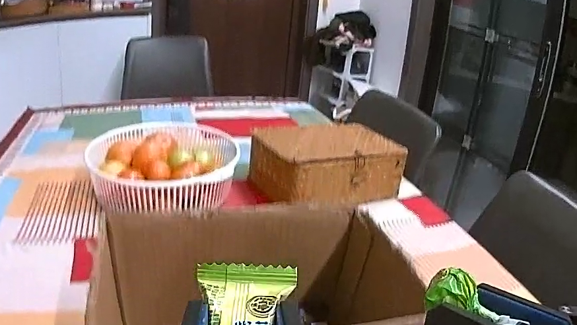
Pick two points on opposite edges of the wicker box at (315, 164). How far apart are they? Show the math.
Real span ≈ 27.9 cm
Endpoints: (249, 164), (404, 164)
Apparent span = 404 - 249 = 155 px
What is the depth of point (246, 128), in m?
1.001
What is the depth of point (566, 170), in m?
2.323
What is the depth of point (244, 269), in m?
0.132
